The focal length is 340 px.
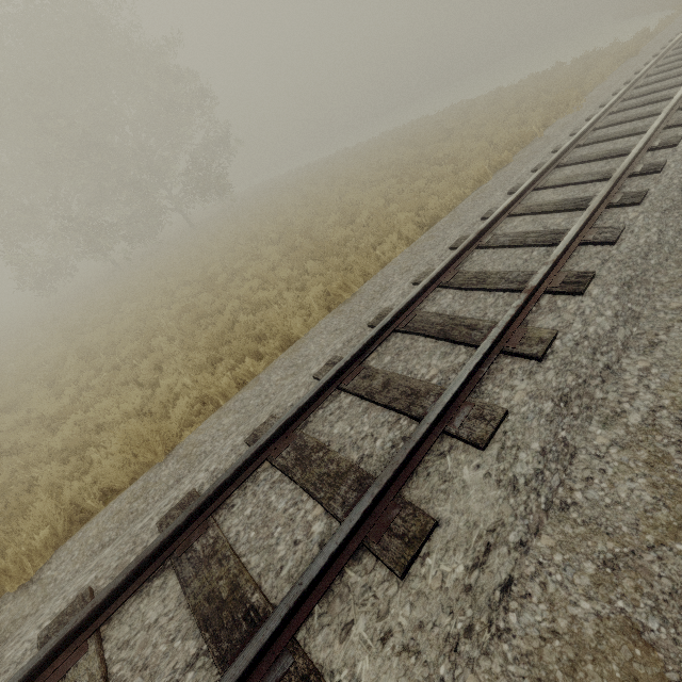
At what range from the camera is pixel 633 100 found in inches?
372

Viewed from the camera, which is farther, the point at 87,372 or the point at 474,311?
the point at 87,372

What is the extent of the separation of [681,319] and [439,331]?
7.81 feet

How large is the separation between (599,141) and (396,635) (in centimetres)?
1022

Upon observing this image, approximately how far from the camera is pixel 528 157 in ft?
31.4

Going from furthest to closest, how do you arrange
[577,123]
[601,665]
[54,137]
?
1. [54,137]
2. [577,123]
3. [601,665]

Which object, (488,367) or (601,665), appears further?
(488,367)

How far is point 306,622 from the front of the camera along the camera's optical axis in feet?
8.06

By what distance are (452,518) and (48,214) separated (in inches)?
1242

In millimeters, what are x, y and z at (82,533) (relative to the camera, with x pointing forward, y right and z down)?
(4359, -3304, 2459)

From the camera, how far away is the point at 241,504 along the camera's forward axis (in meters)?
3.54

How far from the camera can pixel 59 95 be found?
68.6ft

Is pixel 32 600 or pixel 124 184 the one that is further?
pixel 124 184

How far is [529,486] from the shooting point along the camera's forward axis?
8.79 feet

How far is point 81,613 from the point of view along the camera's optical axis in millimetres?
2963

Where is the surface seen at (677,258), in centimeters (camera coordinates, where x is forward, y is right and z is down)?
(415, 409, -101)

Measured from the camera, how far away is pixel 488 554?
7.92 ft

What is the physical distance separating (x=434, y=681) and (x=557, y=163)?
30.3 ft

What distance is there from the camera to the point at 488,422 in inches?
123

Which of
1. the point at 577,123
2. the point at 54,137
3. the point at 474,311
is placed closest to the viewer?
the point at 474,311

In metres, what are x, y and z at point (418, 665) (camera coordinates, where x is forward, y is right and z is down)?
(2.09, 0.47, 1.99)

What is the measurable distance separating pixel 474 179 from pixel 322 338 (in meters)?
7.12
